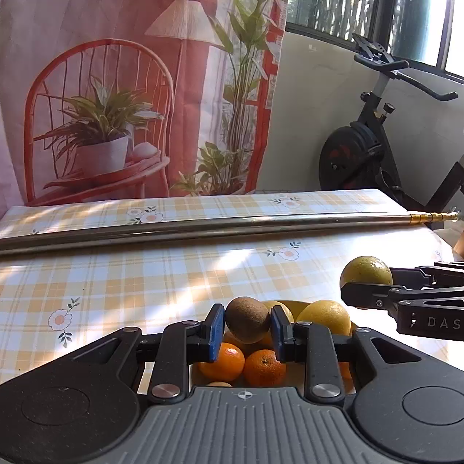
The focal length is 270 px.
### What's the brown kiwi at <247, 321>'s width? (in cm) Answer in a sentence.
The width of the brown kiwi at <247, 321> is 2.6 centimetres.

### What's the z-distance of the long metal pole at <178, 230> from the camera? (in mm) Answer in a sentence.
The long metal pole at <178, 230> appears at a camera distance of 374 millimetres.

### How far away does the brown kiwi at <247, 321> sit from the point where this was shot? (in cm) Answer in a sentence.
From the lens, the brown kiwi at <247, 321> is about 14.1 centimetres away.

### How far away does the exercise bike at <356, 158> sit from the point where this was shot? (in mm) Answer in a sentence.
The camera is separated from the exercise bike at <356, 158> by 1203 millimetres.

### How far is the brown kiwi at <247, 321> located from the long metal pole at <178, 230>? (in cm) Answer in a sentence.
Measured in 3D, the distance from the brown kiwi at <247, 321> to the long metal pole at <178, 230> is 25.9 centimetres.

